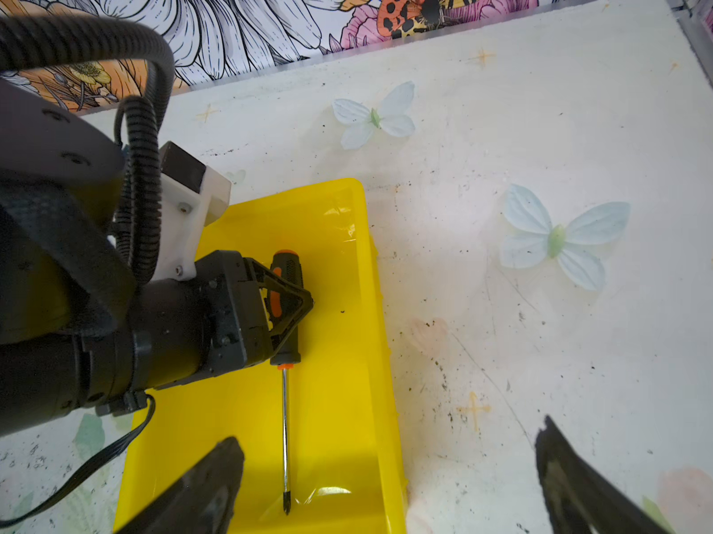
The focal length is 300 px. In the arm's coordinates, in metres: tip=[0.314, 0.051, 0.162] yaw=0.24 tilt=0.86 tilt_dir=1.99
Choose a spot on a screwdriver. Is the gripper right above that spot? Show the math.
Screwdriver: pixel (286, 265)
Spot straight below the gripper: (427, 423)
Error right in the picture ≈ -0.116 m
Error up in the picture ≈ 0.122 m
Picture right, in the arm's axes = (cos(yaw), sin(yaw)) = (cos(0.24), sin(0.24)) = (0.971, 0.238)
Picture up, in the arm's axes = (-sin(yaw), cos(yaw)) = (-0.238, 0.971)
Move = error right × picture right + error up × picture up = -0.116 × (0.971, 0.238) + 0.122 × (-0.238, 0.971) = (-0.142, 0.091) m
Goal = tip + move = (0.314, 0.051) + (-0.142, 0.091) = (0.172, 0.142) m
Distance to move = √((-0.142)² + 0.091²) = 0.169 m
Lined up (within 0.02 m)? 0.169 ≥ 0.02, so no
